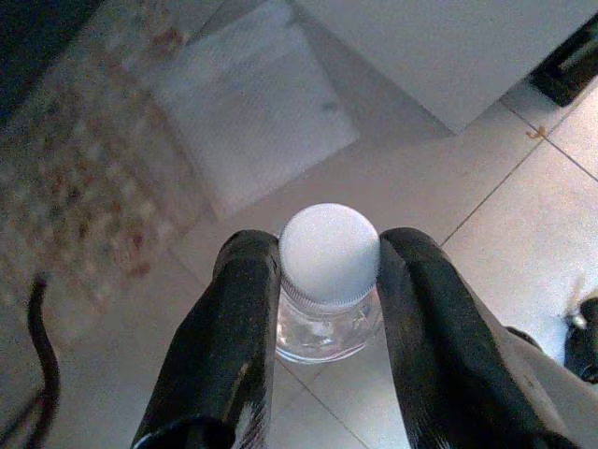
Prompt: I want to know how far the white cap @ (330, 250) is from the camera. Report lengths in cm. Roughly is fine. Digits only.
Response: 9

Prompt: the camera and the white mat @ (251, 102) less than 200 cm apart? Return a boolean.
Response: true

Prompt: how far away is the white mat @ (251, 102) from the white cap @ (330, 250)
Report lengths in cm. Roughly is fine. Digits only.
Response: 64

